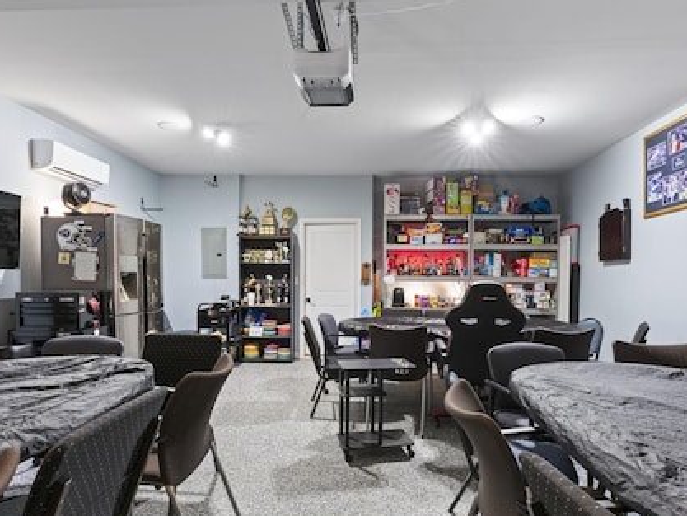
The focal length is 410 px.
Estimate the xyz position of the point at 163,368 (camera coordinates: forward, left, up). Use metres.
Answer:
(2.75, 1.17, -0.72)

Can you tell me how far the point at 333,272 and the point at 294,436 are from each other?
10.8 feet

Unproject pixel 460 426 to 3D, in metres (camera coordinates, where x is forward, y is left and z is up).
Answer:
(1.34, -0.39, -0.55)

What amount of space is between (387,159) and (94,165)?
11.0 ft

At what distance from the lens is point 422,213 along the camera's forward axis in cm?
601

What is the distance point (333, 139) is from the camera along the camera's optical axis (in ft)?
15.0

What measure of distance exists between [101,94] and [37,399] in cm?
275

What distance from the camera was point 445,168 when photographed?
5.87 meters

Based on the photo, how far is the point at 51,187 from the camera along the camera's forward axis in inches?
168

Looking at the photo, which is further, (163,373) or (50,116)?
(50,116)

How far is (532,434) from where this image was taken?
1.92 metres

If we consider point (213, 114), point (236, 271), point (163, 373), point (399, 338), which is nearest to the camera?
point (163, 373)

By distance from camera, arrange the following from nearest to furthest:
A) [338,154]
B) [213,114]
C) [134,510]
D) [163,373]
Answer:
[134,510] → [163,373] → [213,114] → [338,154]

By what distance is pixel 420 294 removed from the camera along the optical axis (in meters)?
6.20

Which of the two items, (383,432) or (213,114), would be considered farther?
(213,114)

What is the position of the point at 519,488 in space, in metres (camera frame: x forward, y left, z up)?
(1.14, -0.50, -0.65)

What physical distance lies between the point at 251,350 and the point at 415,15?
16.4ft

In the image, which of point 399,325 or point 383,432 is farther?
point 399,325

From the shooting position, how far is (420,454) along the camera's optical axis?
297cm

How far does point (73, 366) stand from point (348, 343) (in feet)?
11.0

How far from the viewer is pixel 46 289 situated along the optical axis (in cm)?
411

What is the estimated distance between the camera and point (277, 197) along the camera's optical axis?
6407 mm

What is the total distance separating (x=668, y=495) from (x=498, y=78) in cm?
285
